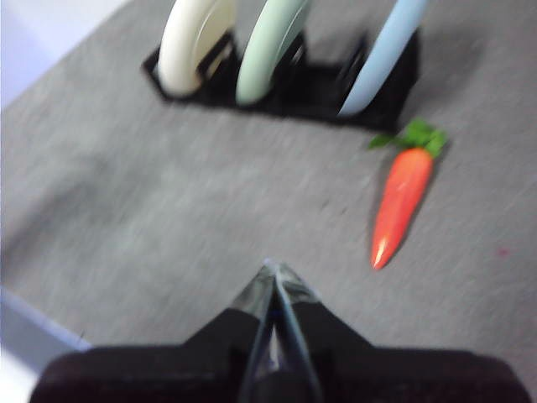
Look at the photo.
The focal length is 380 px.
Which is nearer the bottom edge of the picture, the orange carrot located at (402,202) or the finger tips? The finger tips.
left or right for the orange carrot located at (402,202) Right.
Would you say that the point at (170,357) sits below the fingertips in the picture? Yes.
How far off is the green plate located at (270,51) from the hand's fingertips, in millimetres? 371 mm.
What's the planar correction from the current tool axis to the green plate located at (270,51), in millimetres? 5 mm left / 74 mm up.
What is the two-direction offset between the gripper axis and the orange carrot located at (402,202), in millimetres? 131 mm right / 71 mm down.
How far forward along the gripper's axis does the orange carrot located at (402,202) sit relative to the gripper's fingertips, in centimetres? 24.7 cm.
